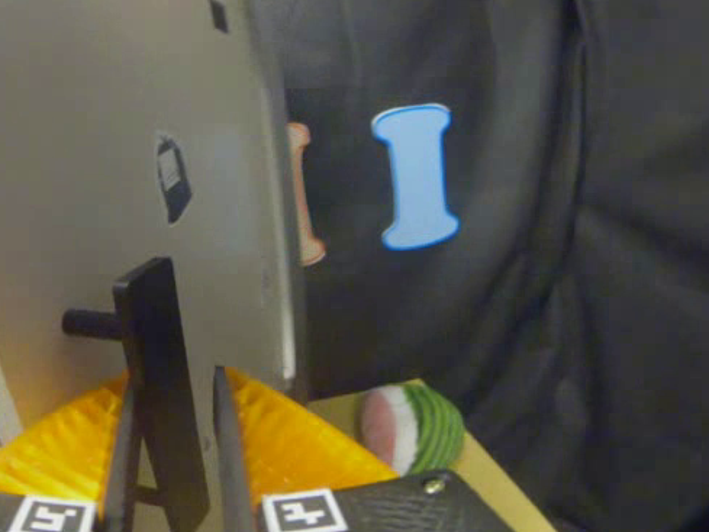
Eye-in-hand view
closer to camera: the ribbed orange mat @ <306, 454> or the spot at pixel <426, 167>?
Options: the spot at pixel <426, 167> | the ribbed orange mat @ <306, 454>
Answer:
the ribbed orange mat @ <306, 454>
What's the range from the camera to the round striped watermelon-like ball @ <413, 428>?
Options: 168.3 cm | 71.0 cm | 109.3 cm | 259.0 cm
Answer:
71.0 cm
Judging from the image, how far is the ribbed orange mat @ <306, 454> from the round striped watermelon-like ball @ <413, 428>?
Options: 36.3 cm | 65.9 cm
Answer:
65.9 cm
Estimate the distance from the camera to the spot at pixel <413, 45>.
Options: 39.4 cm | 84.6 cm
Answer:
84.6 cm
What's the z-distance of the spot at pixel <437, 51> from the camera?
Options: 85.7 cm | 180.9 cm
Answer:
85.7 cm
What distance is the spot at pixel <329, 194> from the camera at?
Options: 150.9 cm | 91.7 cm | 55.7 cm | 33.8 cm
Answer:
91.7 cm
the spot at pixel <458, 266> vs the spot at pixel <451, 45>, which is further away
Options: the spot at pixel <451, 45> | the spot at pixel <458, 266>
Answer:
the spot at pixel <458, 266>
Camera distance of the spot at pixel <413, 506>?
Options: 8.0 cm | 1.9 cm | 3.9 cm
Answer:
8.0 cm
